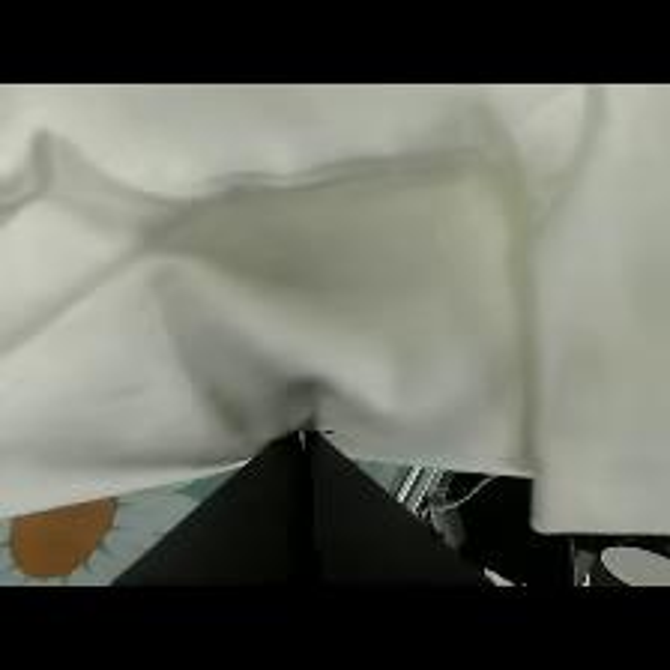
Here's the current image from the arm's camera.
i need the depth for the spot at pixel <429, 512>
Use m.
0.426 meters
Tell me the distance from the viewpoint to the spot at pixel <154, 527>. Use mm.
248 millimeters
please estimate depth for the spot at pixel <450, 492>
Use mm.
434 millimeters
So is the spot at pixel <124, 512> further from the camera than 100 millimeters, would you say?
yes
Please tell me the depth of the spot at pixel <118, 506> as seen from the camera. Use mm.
234 millimeters
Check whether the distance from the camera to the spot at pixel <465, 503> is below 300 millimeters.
no
